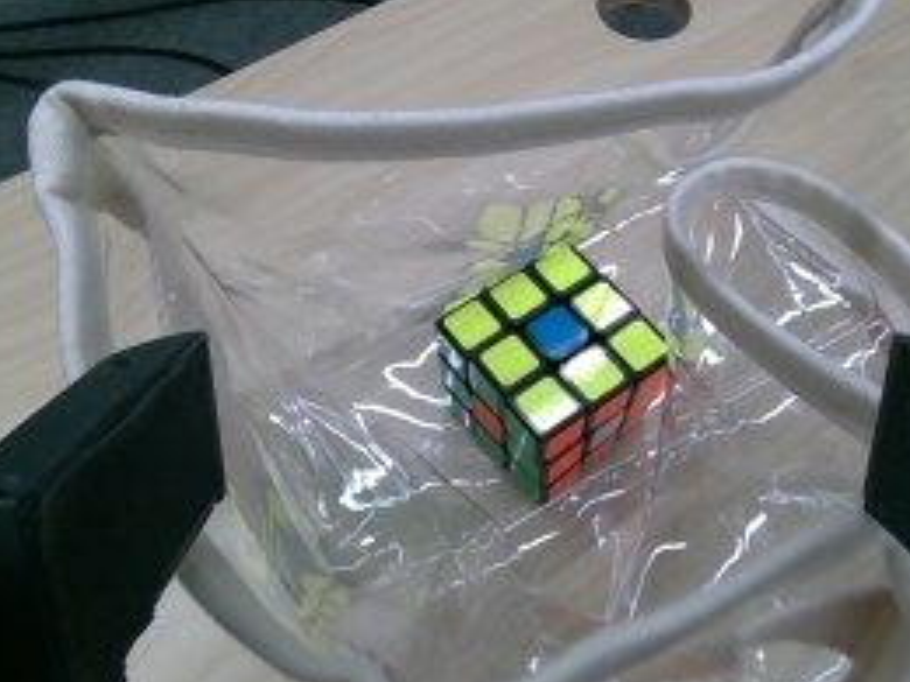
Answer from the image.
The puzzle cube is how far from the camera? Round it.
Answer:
24 centimeters
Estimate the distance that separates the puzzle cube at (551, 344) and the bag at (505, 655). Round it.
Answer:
10 centimeters
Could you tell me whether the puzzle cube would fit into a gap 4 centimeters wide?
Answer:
No
